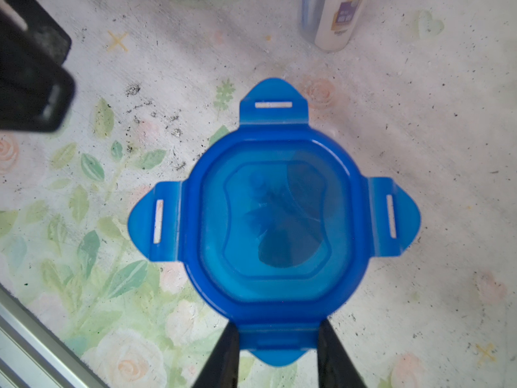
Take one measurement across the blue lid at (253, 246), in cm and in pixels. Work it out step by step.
Real size ≈ 8.5 cm
Endpoints: (204, 298), (344, 151)
Size in pixels = √((344 − 204)² + (298 − 151)²) = 203 px
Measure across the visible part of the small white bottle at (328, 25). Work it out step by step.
Real size ≈ 6.0 cm
Endpoints: (300, 25), (354, 25)
Size in pixels = 354 − 300 = 54 px
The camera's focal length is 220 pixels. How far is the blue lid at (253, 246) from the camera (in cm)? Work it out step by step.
Depth = focal length × real size / size in pixels = 220 × 8.5 / 203 = 9.2 cm
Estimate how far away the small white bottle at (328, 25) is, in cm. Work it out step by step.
Depth = focal length × real size / size in pixels = 220 × 6.0 / 54 = 24.4 cm
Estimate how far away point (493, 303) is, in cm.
24.5
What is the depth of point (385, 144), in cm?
25.3
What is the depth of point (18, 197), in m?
0.242
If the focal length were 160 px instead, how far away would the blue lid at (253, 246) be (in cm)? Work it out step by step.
Depth = focal length × real size / size in pixels = 160 × 8.5 / 203 = 6.7 cm
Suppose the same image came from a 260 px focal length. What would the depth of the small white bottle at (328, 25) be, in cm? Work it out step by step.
Depth = focal length × real size / size in pixels = 260 × 6.0 / 54 = 28.9 cm
